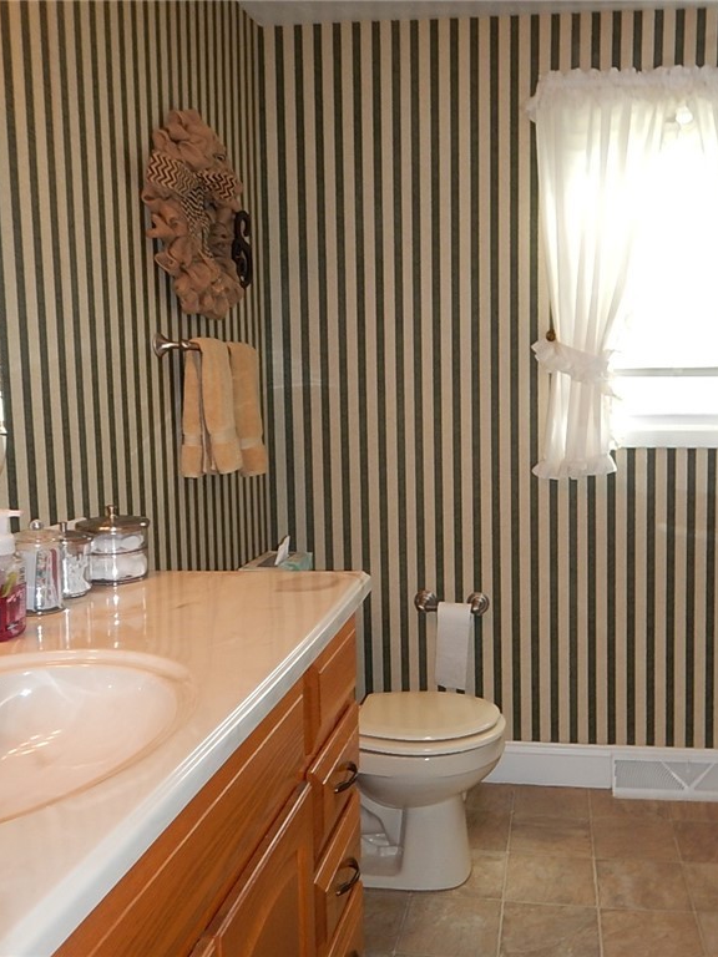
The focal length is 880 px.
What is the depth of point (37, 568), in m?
1.37
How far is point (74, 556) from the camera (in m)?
1.44
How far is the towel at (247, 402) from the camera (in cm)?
232.0
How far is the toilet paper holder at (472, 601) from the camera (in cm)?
276.5
